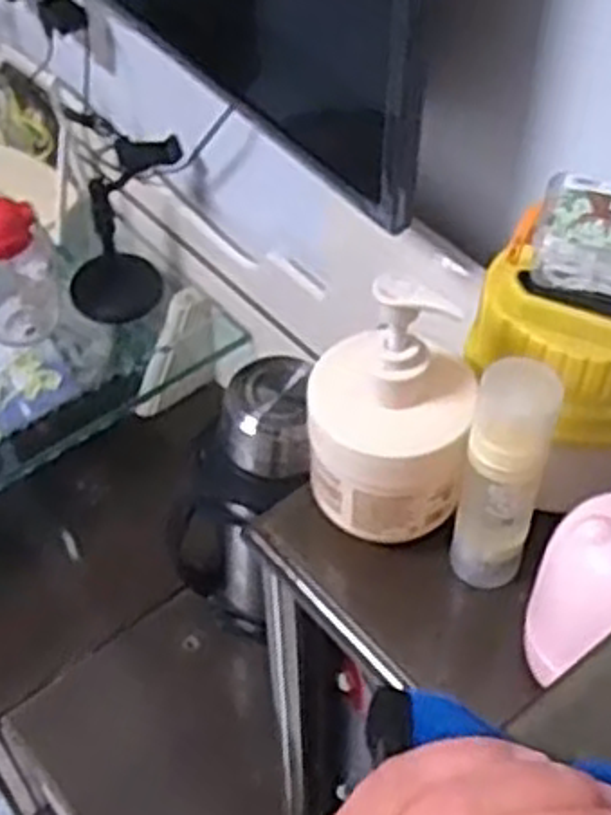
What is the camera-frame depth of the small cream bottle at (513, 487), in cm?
49.6
